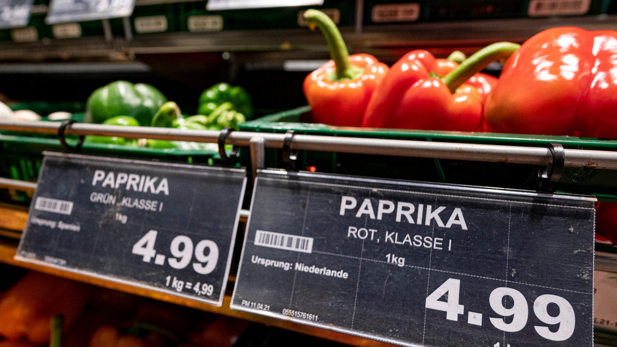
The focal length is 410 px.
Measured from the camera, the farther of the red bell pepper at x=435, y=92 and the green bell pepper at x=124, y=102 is the green bell pepper.
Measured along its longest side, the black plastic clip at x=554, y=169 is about 2.5 cm.
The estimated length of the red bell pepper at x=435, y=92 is 12.7 cm.
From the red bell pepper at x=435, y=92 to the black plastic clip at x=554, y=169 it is 11.9 cm.
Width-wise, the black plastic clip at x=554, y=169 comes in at 1.1 cm.
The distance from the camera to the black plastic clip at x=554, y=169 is 20.2 cm.
